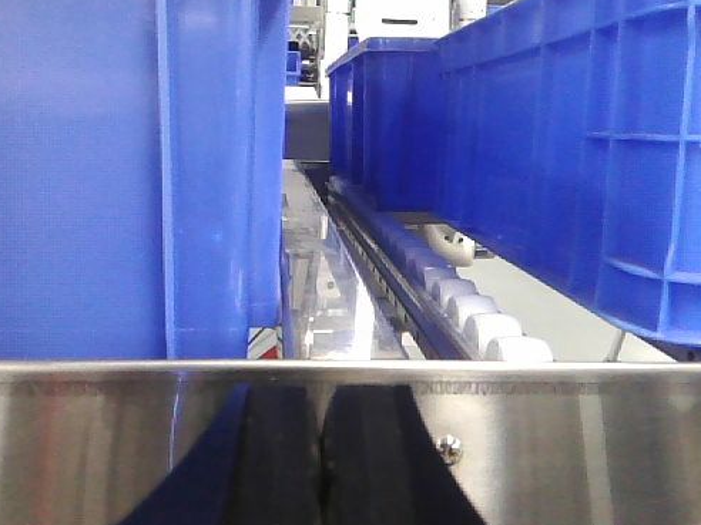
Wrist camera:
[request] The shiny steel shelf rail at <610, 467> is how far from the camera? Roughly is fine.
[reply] 242 millimetres
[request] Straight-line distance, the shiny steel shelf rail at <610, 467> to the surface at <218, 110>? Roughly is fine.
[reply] 173 millimetres
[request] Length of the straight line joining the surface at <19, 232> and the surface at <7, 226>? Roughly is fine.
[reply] 4 millimetres
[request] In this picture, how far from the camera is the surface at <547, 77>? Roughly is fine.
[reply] 380 millimetres
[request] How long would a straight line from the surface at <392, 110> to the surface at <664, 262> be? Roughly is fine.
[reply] 457 millimetres
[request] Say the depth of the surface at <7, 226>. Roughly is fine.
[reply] 211 millimetres
